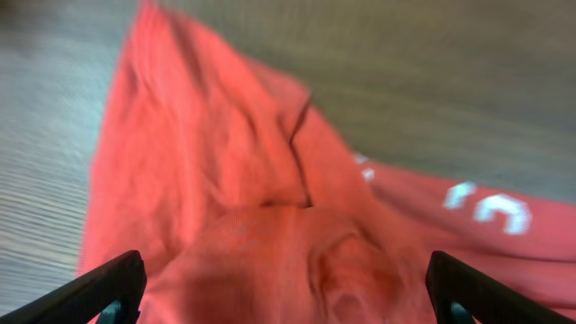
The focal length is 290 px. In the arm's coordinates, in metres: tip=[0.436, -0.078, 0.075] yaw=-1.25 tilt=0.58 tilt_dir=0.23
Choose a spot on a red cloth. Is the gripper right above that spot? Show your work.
Red cloth: at (284, 232)
Going straight down, the gripper lands at: (278, 235)
Error right in the image ~ 0.004 m
Error up in the image ~ 0.002 m
Image right, in the arm's axes = (cos(yaw), sin(yaw)) = (cos(-1.25), sin(-1.25)) = (0.315, -0.949)
Image up, in the arm's axes = (-sin(yaw), cos(yaw)) = (0.949, 0.315)
Move = error right * image right + error up * image up = 0.004 * (0.315, -0.949) + 0.002 * (0.949, 0.315) = (0.003, -0.003) m
Goal = tip + move = (0.436, -0.078) + (0.003, -0.003) = (0.439, -0.081) m
Length of the move = sqrt(0.003**2 + (-0.003)**2) = 0.004 m
Lined up (within 0.02 m)? 0.004 < 0.02, so yes
